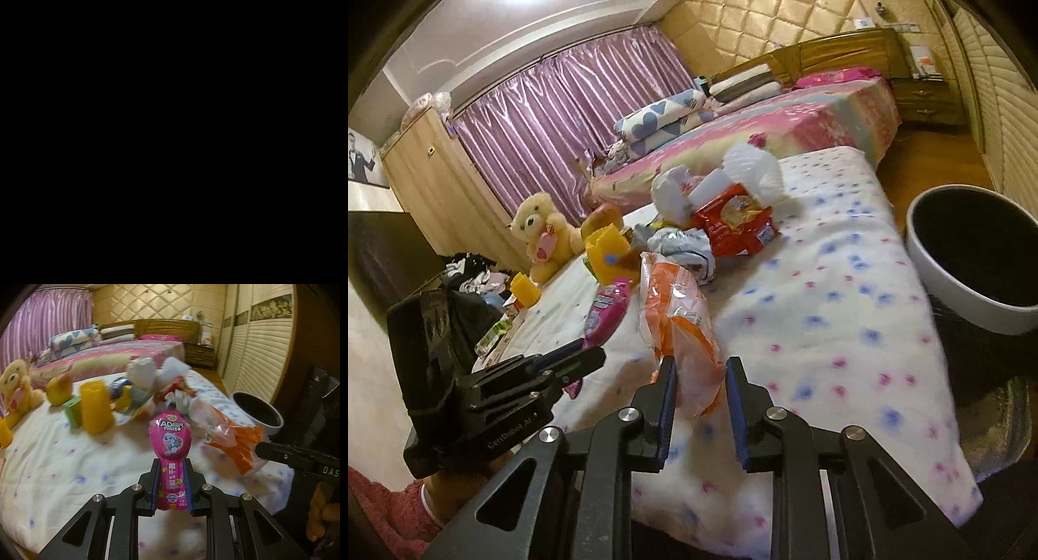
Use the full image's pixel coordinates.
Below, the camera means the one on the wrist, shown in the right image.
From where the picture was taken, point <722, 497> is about 4.2 inches away.
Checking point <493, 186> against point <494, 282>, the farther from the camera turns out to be point <493, 186>.
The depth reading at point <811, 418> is 4.6 inches.
